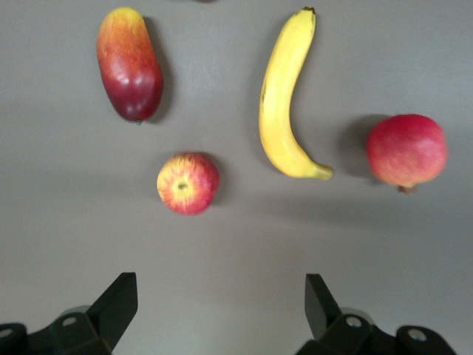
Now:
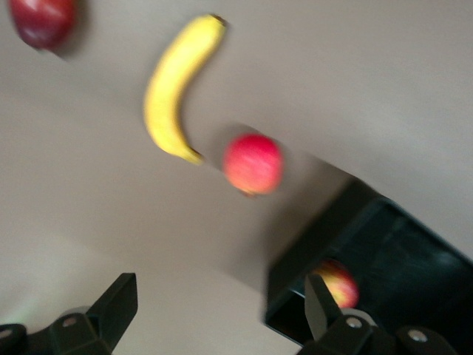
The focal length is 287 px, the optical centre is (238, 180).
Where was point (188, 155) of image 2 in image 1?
[317, 172]
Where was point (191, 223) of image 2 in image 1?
[339, 249]
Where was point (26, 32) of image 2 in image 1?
[125, 109]
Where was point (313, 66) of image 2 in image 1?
[431, 14]
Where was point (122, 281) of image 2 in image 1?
on the gripper
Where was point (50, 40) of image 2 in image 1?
[146, 109]
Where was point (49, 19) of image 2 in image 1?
[142, 87]
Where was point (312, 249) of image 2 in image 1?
out of view
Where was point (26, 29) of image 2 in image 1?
[125, 107]
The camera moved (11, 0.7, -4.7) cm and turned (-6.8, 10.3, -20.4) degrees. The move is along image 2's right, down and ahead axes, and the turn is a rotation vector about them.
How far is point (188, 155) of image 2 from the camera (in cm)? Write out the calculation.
Match in image 1: (317, 172)
Lens distortion: small
Corrected for the turn = (317, 172) rotated by (6.8, -10.3, 20.4) degrees = (269, 158)
Shift in x = 269 - 188 = 81 px
Pixels from centre = 269 - 238 = 31 px
Depth = (focal length · move right - pixels from centre · move ahead) / shift = (287 · 11 - 31 · (-4.7)) / 81 = (3157 - (-145.7)) / 81 = 3302.7 / 81 = 40.8 cm
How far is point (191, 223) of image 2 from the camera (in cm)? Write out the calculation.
Match in image 1: (339, 249)
Lens distortion: small
Corrected for the turn = (339, 249) rotated by (6.8, -10.3, 20.4) degrees = (261, 232)
Shift in x = 261 - 191 = 70 px
Pixels from centre = 261 - 238 = 23 px
Depth = (focal length · move right - pixels from centre · move ahead) / shift = (287 · 11 - 23 · (-4.7)) / 70 = (3157 - (-108.1)) / 70 = 3265.1 / 70 = 46.6 cm
